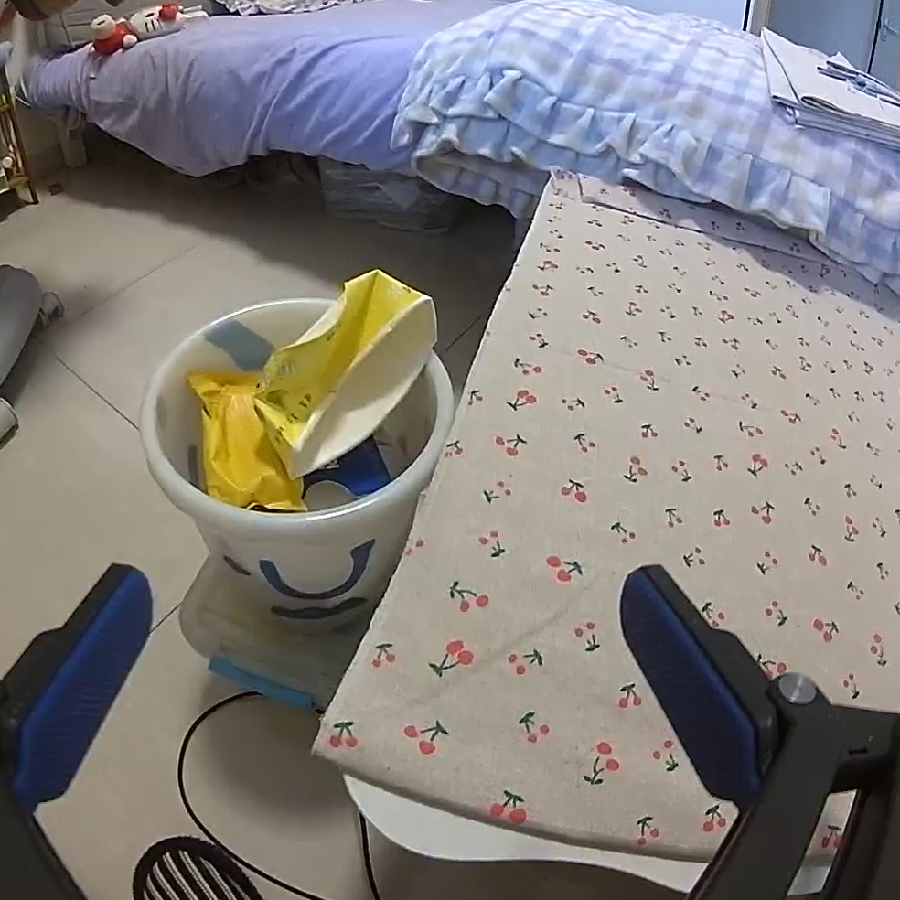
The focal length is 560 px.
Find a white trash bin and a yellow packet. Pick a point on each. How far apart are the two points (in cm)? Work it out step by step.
White trash bin: pixel (314, 571), depth ≈ 31.2 cm
Yellow packet: pixel (324, 393), depth ≈ 34.0 cm
Offset in the image plane ≈ 10.2 cm
Depth offset = 34.0 - 31.2 = 2.8 cm
Straight-line distance = sqrt(offset in the image plane^2 + depth offset^2) = sqrt(10.2^2 + 2.8^2) = 10.6 cm
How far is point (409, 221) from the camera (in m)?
1.064
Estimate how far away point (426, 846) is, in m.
0.157
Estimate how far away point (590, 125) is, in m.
0.513
